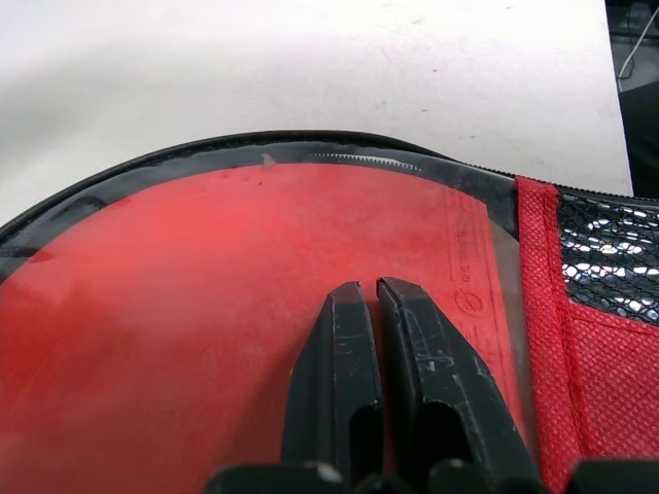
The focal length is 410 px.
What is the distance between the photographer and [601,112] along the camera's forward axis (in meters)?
0.194

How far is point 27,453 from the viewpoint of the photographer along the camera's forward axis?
0.299 ft

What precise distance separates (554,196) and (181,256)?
0.114m

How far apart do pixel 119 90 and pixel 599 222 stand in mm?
244

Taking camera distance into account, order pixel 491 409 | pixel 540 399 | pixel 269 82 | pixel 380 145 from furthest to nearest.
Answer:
pixel 269 82, pixel 380 145, pixel 540 399, pixel 491 409

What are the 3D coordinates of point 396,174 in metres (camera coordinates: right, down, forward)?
(0.022, -0.025, 0.135)

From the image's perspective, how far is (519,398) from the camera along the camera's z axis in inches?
3.54

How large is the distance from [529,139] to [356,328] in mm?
155

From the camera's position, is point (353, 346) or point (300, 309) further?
point (300, 309)

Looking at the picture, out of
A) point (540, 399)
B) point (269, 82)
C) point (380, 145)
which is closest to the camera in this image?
point (540, 399)

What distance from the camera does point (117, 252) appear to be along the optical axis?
4.92 inches

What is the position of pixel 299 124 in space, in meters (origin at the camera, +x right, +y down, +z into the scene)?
(-0.015, -0.061, 0.198)

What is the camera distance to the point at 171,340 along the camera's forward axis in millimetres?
103

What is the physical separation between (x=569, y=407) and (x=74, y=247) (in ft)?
0.470

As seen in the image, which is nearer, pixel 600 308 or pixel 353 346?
pixel 353 346

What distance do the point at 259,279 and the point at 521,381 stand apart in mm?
70

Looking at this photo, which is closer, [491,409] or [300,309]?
[491,409]

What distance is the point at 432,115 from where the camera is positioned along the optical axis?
0.198m

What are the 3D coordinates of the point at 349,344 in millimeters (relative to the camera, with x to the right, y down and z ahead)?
(3, 17, 72)

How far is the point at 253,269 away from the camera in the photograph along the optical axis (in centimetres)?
11.6

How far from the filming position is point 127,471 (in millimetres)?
89

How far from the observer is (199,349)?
0.101 meters

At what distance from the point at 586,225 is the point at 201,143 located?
13.1cm
